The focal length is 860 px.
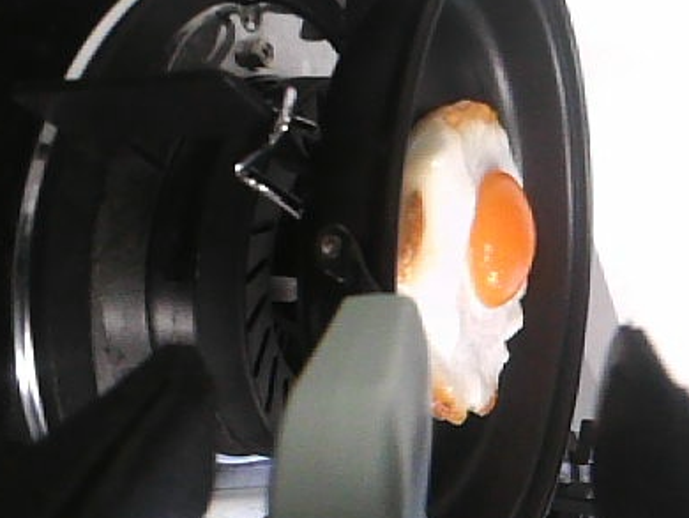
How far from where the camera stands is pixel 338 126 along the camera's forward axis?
0.178m

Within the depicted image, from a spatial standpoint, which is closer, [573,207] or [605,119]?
[573,207]

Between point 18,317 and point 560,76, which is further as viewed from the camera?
point 560,76

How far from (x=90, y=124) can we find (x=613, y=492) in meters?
0.122

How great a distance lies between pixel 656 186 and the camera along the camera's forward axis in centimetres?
63.1

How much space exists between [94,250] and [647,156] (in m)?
0.489

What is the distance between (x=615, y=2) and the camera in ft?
1.577

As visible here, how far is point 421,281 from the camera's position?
211 millimetres

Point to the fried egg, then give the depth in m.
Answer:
(465,260), 0.234 m

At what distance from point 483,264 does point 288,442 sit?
16.0 centimetres

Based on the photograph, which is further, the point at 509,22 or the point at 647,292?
the point at 647,292

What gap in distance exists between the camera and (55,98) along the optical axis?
0.171 m

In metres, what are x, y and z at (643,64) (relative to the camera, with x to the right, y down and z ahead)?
(0.185, -0.120, 0.519)

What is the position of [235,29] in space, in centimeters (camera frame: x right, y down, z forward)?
(-3.0, -6.4, 24.1)

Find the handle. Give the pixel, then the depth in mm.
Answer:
[347,492], 88 mm

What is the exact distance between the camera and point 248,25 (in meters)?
0.246

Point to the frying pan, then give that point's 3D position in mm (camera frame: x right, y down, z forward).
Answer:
(541, 138), at (66, -40, 283)

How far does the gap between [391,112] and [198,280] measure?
6.8cm

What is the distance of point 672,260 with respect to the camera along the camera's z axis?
0.722 meters

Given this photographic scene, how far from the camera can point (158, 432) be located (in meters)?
0.097
